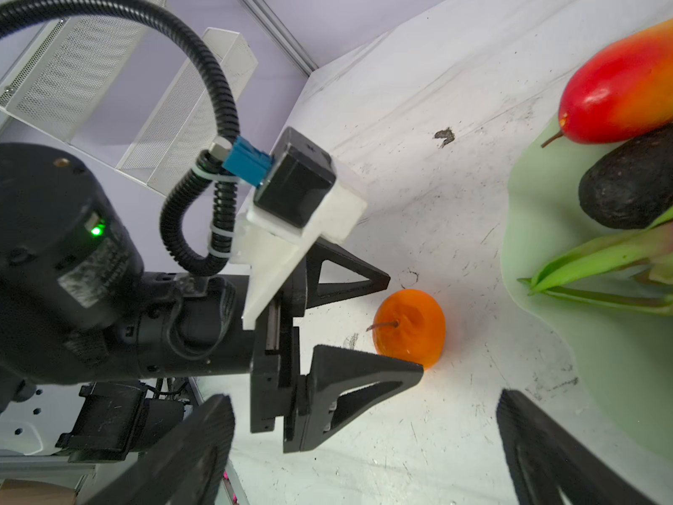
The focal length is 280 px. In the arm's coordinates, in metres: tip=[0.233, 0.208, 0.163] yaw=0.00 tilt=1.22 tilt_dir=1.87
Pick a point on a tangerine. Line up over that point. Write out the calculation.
Tangerine: at (411, 327)
Going straight down, the gripper lands at: (501, 435)
Offset right in the image ≈ -0.035 m
Offset up in the image ≈ 0.065 m
Image right, in the arm's axes = (cos(yaw), sin(yaw)) = (cos(0.00), sin(0.00)) = (1.000, 0.000)
Image up, in the arm's axes = (-sin(yaw), cos(yaw)) = (0.000, 1.000)
Move = offset right × image right + offset up × image up = -0.035 × (1.000, 0.000) + 0.065 × (0.000, 1.000) = (-0.035, 0.065) m
New position = tip + move = (0.233, 0.208) + (-0.035, 0.065) = (0.198, 0.273) m
Distance to move = √((-0.035)² + 0.065²) = 0.074 m
Lined up before the move (within 0.02 m)? 0.074 ≥ 0.02, so no
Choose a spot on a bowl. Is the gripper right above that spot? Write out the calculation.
Bowl: at (618, 394)
Going straight down, the gripper lands at: (501, 435)
Offset right in the image ≈ 0.069 m
Offset up in the image ≈ 0.007 m
Image right, in the arm's axes = (cos(yaw), sin(yaw)) = (cos(0.00), sin(0.00)) = (1.000, 0.000)
Image up, in the arm's axes = (-sin(yaw), cos(yaw)) = (0.000, 1.000)
Move = offset right × image right + offset up × image up = 0.069 × (1.000, 0.000) + 0.007 × (0.000, 1.000) = (0.069, 0.007) m
New position = tip + move = (0.233, 0.208) + (0.069, 0.007) = (0.302, 0.215) m
Distance to move = √(0.069² + 0.007²) = 0.069 m
Lined up (within 0.02 m)? 0.069 ≥ 0.02, so no
